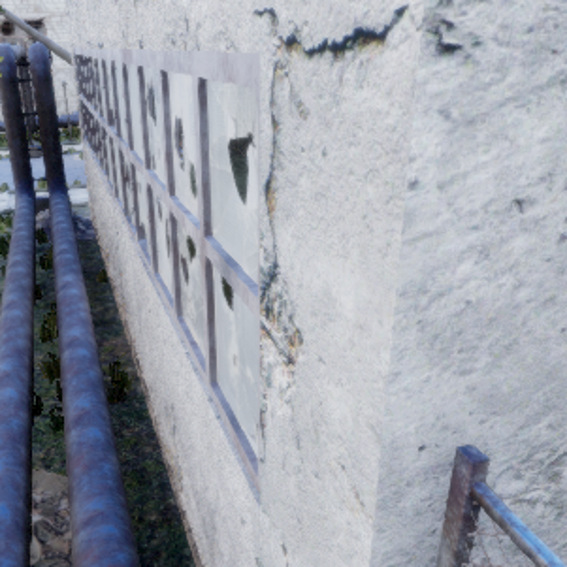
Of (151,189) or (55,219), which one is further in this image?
(55,219)

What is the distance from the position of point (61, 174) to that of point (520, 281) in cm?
1771

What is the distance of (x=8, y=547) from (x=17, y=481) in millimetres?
928

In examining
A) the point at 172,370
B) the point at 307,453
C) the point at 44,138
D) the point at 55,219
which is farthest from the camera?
the point at 44,138

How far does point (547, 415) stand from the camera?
2233 millimetres

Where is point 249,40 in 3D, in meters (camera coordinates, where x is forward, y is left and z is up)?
(2.72, 0.17, 1.07)

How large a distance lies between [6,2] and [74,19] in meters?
27.2

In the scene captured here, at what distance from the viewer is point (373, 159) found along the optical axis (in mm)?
1839

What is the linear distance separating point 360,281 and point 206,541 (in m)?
4.41

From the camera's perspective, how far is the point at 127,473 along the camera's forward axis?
775 centimetres

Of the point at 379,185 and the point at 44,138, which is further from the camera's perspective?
the point at 44,138

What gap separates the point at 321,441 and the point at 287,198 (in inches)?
39.8

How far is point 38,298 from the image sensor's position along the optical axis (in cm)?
1303

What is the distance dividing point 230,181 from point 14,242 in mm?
6014

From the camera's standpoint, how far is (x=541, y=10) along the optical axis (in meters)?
1.66

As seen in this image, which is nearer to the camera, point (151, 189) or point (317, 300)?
point (317, 300)

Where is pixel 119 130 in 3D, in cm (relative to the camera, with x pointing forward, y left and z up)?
(869, 244, 223)

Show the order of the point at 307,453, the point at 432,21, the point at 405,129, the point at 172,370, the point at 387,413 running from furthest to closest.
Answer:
the point at 172,370, the point at 307,453, the point at 387,413, the point at 405,129, the point at 432,21

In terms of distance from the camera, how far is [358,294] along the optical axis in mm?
2031

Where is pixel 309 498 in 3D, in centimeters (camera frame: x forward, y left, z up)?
(271, -10, -97)

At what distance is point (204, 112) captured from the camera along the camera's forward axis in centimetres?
391

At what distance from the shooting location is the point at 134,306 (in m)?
9.15

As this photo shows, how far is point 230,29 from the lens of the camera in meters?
2.95
